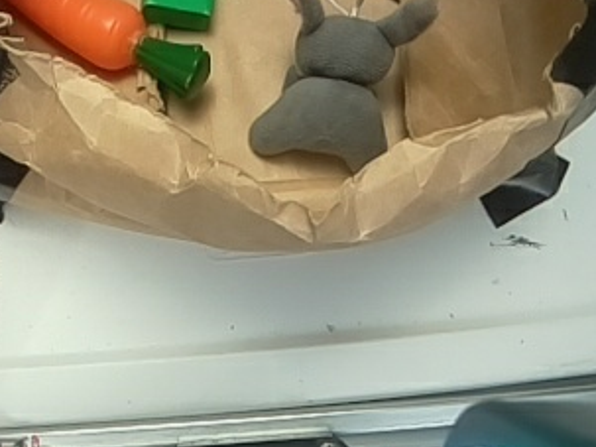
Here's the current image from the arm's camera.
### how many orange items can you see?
There is one orange item.

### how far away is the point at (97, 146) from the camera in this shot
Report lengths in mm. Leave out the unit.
163

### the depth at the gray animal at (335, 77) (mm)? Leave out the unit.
261

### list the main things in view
toy carrot, green block, gray toy animal, brown paper, black tape, white surface

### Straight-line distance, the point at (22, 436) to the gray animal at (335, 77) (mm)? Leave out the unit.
200

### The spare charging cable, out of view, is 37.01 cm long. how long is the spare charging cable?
The spare charging cable is 37.01 cm long.

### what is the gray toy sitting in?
a brown paper-lined container

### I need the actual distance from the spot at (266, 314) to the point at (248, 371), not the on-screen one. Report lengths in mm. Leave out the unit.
26

